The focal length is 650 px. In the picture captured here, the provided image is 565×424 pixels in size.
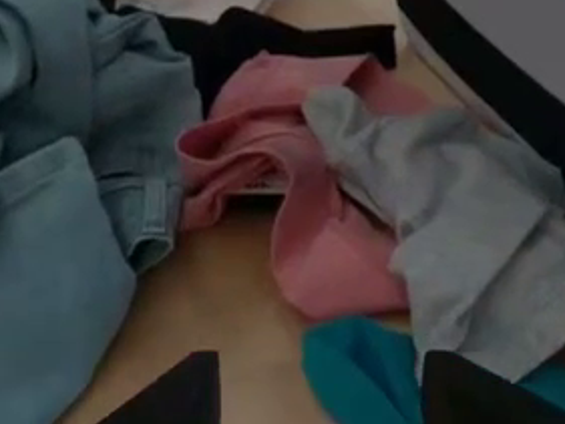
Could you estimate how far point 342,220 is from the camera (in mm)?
368

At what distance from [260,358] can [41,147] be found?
0.18 metres

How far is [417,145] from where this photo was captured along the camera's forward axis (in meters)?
0.38

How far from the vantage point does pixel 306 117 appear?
40.9 centimetres

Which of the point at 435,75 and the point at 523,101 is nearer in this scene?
the point at 523,101

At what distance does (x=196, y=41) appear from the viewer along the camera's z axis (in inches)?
20.10

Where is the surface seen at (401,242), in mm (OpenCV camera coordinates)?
(61, 16, 340)

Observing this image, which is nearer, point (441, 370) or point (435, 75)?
point (441, 370)

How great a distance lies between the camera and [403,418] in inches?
11.63

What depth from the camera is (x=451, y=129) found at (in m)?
0.40

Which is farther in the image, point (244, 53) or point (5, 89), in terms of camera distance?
point (244, 53)

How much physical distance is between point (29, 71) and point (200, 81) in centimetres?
15.2

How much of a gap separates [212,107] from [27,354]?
21.7cm

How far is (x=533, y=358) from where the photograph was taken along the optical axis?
0.959 ft

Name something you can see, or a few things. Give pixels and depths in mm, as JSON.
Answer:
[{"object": "teal sock", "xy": [385, 394], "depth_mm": 308}]

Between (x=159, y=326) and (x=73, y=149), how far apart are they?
0.369 ft

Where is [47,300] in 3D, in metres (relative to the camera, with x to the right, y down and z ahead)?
(-0.131, 0.049, 0.352)

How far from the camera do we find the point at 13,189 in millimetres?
356
